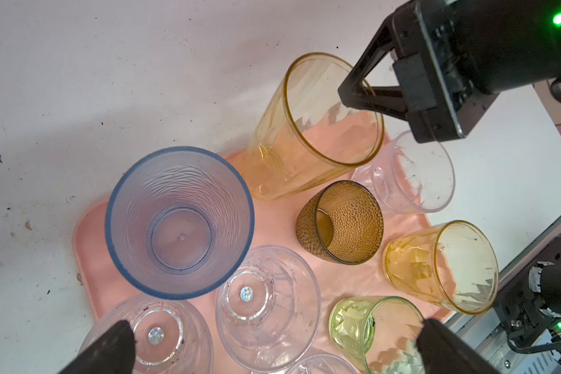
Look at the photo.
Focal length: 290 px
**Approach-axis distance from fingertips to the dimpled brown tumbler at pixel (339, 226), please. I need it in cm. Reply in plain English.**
21.8cm forward.

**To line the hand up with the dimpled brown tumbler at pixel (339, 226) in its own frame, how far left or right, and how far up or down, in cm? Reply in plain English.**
It's 7.7cm right and 11.9cm down.

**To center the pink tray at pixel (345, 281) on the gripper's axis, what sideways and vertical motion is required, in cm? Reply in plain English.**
The gripper should go 8.3cm right and 17.2cm down.

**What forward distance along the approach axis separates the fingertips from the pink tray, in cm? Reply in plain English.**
Around 19.1cm forward.

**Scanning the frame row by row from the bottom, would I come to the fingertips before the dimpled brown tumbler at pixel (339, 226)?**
Yes.

